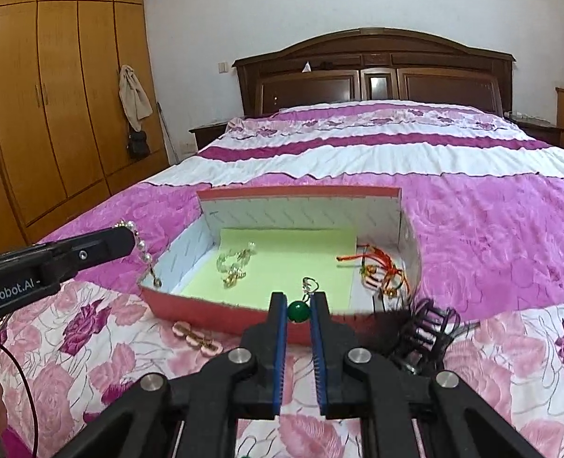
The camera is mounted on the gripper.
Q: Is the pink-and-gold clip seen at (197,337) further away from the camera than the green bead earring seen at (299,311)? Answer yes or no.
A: Yes.
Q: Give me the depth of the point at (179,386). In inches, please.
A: 2.6
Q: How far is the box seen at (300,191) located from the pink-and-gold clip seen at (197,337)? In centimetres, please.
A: 20.0
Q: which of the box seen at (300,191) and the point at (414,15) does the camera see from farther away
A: point at (414,15)
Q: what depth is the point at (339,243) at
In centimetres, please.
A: 35.5
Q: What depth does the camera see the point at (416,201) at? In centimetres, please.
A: 42.1
